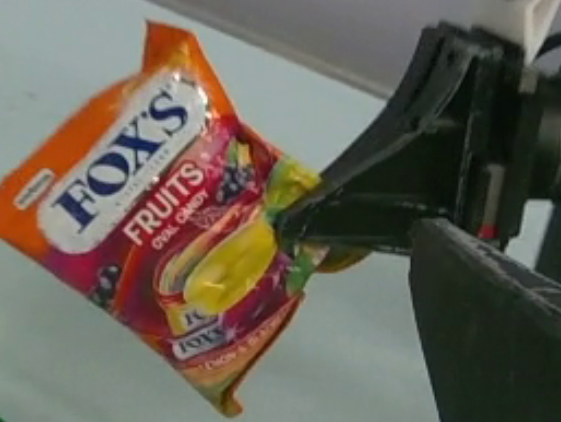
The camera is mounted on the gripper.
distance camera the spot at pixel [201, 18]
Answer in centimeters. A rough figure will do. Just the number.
90
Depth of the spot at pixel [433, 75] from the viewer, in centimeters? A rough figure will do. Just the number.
40
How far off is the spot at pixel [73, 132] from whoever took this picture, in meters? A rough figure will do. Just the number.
0.39
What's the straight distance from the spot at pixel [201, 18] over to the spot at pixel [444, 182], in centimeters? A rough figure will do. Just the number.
55
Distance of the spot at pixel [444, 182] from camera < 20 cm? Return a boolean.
false
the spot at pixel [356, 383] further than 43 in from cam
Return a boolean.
false
